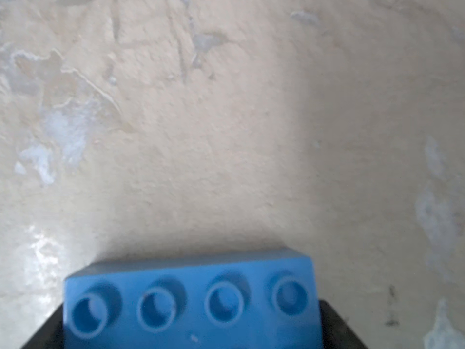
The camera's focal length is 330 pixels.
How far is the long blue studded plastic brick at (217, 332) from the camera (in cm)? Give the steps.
Physical span ≈ 6.0 cm
Edge pixels: (65, 345), (319, 324)
Span in pixels = √((319 - 65)² + (345 - 324)²) = 255 px
Depth = focal length × physical span / span in pixels = 330 × 6.0 / 255 = 7.8 cm
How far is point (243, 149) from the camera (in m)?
0.11
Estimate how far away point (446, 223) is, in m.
0.10
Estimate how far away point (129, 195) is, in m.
0.10
